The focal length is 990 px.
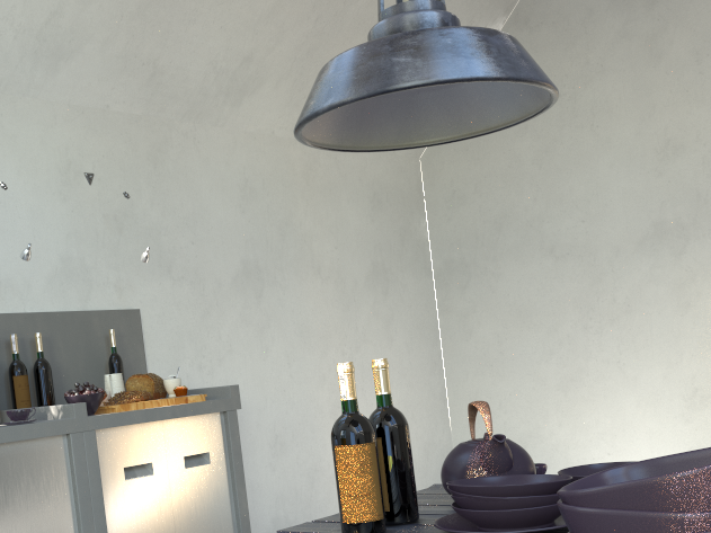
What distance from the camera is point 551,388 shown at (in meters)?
5.76

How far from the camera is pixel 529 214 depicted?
19.2ft

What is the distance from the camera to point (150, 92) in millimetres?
4495

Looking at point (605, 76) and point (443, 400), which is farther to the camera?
point (443, 400)

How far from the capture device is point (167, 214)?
4.56m

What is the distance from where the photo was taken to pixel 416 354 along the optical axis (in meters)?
5.98

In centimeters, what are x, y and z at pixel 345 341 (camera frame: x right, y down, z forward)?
(-6, 42, 546)

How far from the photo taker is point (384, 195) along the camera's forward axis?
5.97 m

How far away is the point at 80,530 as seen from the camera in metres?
3.25

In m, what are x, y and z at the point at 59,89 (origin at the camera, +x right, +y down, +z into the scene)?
(-1.23, -0.73, 4.14)

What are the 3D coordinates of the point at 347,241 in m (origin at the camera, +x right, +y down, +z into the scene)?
(-0.05, -0.13, 5.62)

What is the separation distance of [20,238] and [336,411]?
2066 mm

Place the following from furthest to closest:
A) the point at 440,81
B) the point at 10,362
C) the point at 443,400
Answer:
the point at 443,400 > the point at 10,362 > the point at 440,81

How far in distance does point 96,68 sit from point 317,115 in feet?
9.54

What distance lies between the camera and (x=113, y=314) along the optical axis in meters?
4.20

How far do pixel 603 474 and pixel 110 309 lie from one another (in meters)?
3.30

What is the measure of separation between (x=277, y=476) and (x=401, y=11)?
357 cm

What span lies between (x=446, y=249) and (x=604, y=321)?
110 centimetres

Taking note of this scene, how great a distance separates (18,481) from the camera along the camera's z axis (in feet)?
10.2

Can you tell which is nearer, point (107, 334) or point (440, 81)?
point (440, 81)

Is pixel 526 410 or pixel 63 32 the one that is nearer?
pixel 63 32

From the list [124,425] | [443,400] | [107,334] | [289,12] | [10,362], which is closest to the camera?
[124,425]

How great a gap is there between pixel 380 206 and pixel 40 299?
8.15ft
